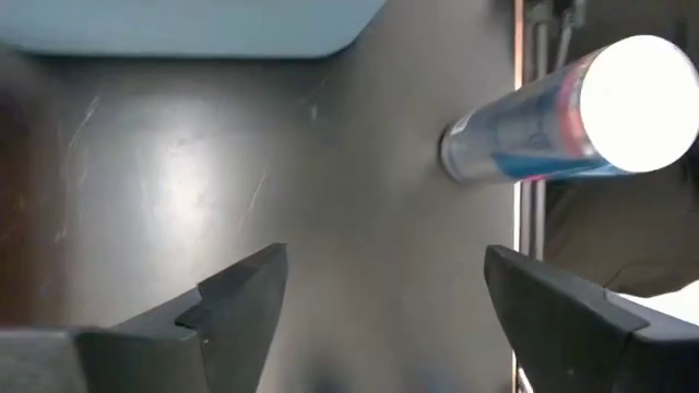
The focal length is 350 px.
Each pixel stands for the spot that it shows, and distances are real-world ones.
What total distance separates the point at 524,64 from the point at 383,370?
0.25 meters

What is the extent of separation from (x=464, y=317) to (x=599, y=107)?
0.562 feet

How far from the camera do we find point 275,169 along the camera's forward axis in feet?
0.77

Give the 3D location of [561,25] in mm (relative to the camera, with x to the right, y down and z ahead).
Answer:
(152, -127, 255)

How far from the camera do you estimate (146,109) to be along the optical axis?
221mm

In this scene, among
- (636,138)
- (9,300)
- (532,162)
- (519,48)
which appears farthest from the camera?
(519,48)

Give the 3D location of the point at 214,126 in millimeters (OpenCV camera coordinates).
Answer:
(-90, -48, 229)

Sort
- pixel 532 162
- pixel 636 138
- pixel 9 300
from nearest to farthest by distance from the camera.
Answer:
pixel 636 138 → pixel 532 162 → pixel 9 300

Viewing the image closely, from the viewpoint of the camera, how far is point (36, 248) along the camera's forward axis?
210mm

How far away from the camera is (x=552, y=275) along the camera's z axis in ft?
0.27

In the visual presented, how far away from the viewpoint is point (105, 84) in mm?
217

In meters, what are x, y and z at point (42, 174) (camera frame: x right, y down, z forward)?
(-0.188, -0.016, 0.211)

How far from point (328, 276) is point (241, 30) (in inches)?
6.15

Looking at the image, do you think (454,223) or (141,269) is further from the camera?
(454,223)

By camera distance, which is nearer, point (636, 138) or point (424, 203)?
point (636, 138)

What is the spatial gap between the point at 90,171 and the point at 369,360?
217 mm

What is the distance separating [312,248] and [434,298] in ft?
0.31

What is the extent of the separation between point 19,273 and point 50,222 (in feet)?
0.11

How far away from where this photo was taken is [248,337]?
78 mm

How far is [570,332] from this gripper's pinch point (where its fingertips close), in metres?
0.05

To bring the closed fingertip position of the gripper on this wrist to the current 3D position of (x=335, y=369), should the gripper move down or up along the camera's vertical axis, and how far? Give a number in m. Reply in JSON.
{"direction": "down", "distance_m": 0.096}

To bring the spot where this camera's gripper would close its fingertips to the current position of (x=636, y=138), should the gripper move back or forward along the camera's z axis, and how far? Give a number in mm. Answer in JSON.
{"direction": "forward", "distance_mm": 25}

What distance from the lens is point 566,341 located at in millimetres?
70

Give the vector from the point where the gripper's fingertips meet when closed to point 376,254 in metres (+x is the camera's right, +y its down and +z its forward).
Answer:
(0.006, 0.019, 0.136)

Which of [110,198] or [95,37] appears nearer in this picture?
[95,37]

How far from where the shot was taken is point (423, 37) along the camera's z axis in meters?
0.26

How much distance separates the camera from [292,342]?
0.768ft
